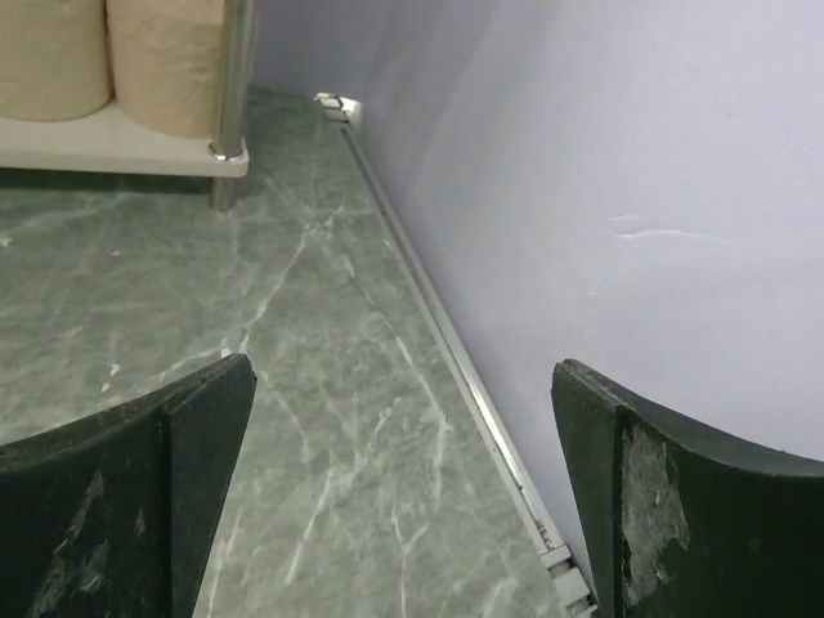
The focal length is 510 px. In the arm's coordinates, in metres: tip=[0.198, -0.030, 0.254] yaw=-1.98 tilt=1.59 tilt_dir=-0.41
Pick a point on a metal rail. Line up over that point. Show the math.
Metal rail: pixel (449, 362)
Going straight down, the gripper lands at: (293, 567)
Gap right in the picture ≈ 0.120 m
Gap up in the picture ≈ 0.193 m
Picture right, in the arm's axes = (cos(yaw), sin(yaw)) = (cos(-1.98), sin(-1.98)) = (-0.398, -0.917)
Picture up, in the arm's axes = (-sin(yaw), cos(yaw)) = (0.917, -0.398)
Move = gap right × picture right + gap up × picture up = 0.120 × (-0.398, -0.917) + 0.193 × (0.917, -0.398) = (0.129, -0.187) m
Target = tip + move = (0.198, -0.030) + (0.129, -0.187) = (0.327, -0.217) m
Distance to move = √(0.129² + (-0.187)²) = 0.227 m
Lined up already (within 0.02 m)? 0.227 ≥ 0.02, so no
